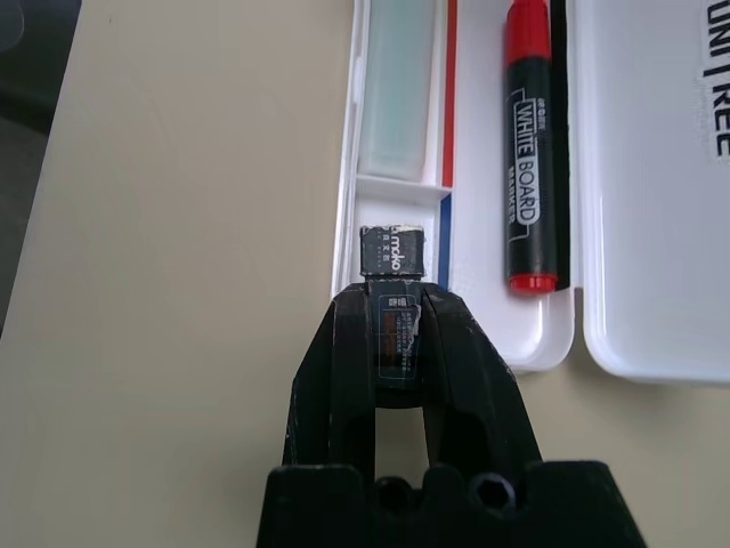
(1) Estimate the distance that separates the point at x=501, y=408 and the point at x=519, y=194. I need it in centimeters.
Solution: I'd say 10.9 centimeters.
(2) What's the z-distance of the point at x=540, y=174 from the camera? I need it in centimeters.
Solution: 16.7 centimeters, roughly.
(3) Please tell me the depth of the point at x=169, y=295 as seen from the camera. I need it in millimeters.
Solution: Its depth is about 147 millimeters.
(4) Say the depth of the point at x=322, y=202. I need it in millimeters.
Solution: Its depth is about 163 millimeters.
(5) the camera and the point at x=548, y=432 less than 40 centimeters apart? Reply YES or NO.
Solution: YES
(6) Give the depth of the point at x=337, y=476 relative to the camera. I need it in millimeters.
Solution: I'd say 62 millimeters.
